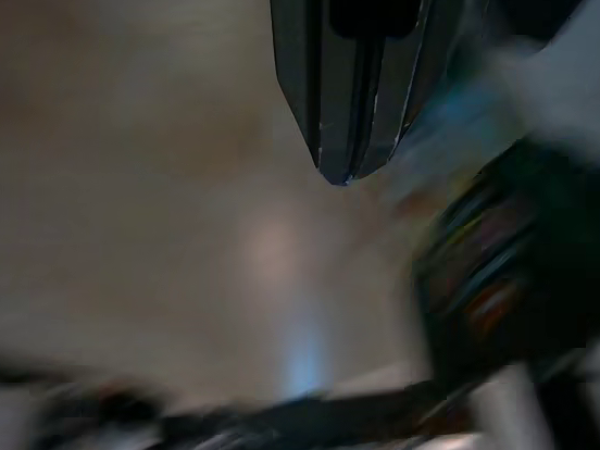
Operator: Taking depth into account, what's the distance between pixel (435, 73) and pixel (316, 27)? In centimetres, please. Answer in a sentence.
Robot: The segment joining pixel (435, 73) and pixel (316, 27) has a length of 2.1 centimetres.
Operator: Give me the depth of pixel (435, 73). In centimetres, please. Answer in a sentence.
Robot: The z-distance from the camera to pixel (435, 73) is 7.1 centimetres.
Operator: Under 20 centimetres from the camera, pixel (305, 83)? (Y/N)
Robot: Y
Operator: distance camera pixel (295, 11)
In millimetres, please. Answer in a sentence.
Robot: The distance between the lens and pixel (295, 11) is 65 millimetres.
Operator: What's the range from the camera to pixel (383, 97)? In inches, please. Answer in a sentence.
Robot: Along the camera's viewing axis, pixel (383, 97) is 2.9 inches out.
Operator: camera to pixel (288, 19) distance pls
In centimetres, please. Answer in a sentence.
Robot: In camera coordinates, pixel (288, 19) has a depth of 6.6 centimetres.
